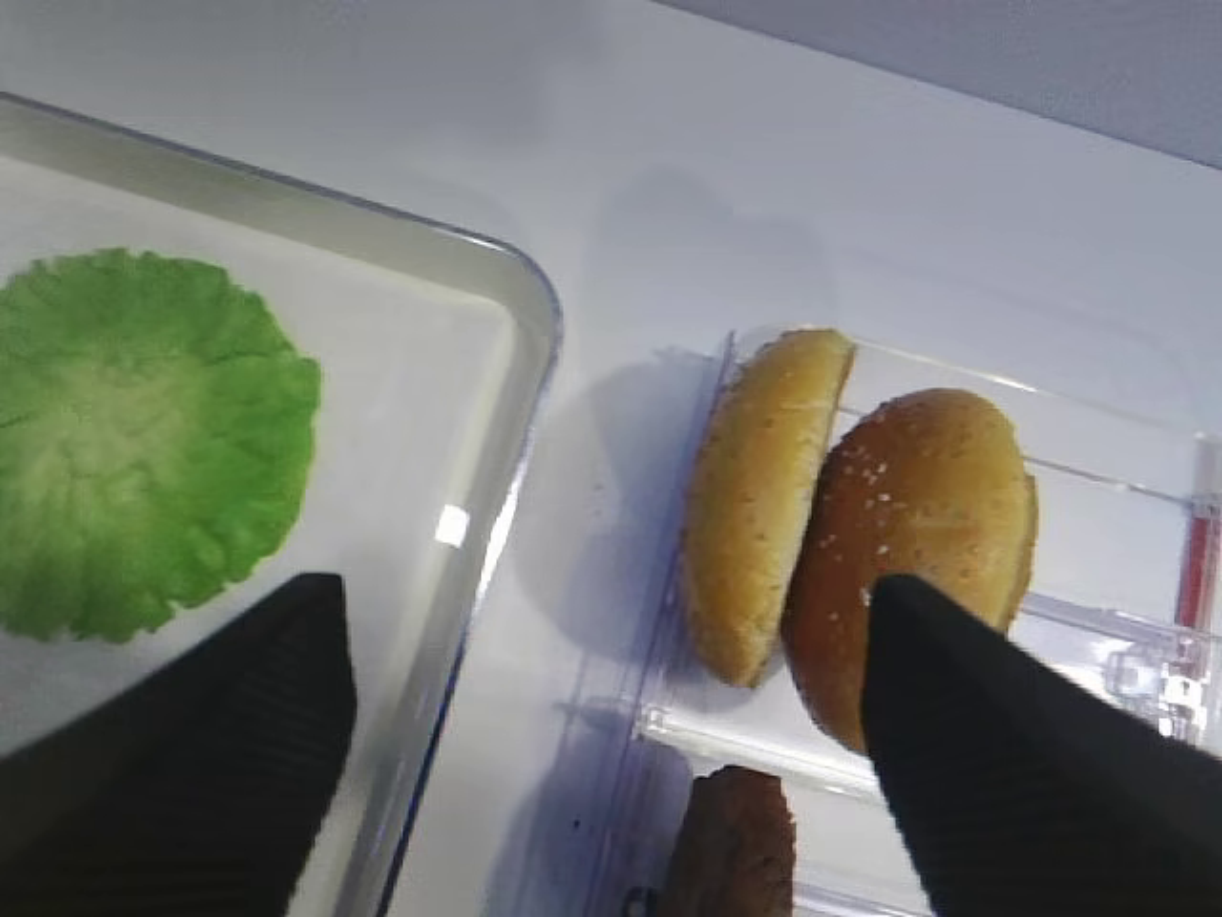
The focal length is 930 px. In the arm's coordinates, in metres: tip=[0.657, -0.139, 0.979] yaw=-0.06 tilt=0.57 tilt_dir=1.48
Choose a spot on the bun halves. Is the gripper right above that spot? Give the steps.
Bun halves: pixel (919, 556)
Where the gripper would land: (597, 614)
Error right in the picture ≈ 0.069 m
Error up in the picture ≈ 0.013 m
Picture right, in the arm's axes = (cos(yaw), sin(yaw)) = (cos(-0.06), sin(-0.06)) = (0.998, -0.060)
Picture up, in the arm's axes = (-sin(yaw), cos(yaw)) = (0.060, 0.998)
Move = error right * picture right + error up * picture up = 0.069 * (0.998, -0.060) + 0.013 * (0.060, 0.998) = (0.070, 0.009) m
Target = tip + move = (0.657, -0.139) + (0.070, 0.009) = (0.727, -0.130) m
Distance to move = sqrt(0.070^2 + 0.009^2) = 0.071 m
Lined up (within 0.02 m)? 0.071 >= 0.02, so no
